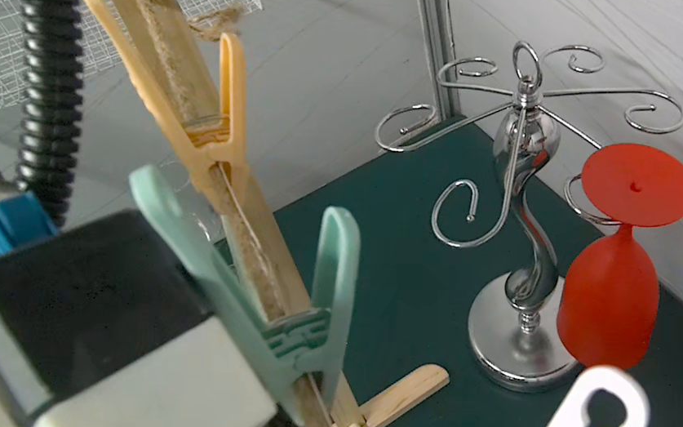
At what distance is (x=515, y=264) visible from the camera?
2.315ft

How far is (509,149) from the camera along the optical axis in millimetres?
436

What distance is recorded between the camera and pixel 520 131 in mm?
421

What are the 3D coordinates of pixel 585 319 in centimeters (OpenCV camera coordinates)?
(20.3, 8.1, 42.0)

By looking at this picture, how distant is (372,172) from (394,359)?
341 mm

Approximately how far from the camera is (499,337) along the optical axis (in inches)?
24.19

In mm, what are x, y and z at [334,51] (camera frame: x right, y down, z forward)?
(2, -213, 812)

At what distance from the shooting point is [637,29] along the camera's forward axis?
1.612 ft

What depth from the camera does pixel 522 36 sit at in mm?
672

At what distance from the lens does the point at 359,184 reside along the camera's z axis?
896mm

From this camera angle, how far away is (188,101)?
19.8 centimetres

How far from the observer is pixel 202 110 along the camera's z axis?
201mm

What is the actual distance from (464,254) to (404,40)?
322 mm

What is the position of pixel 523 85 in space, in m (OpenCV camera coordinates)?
(0.144, -0.094, 0.414)
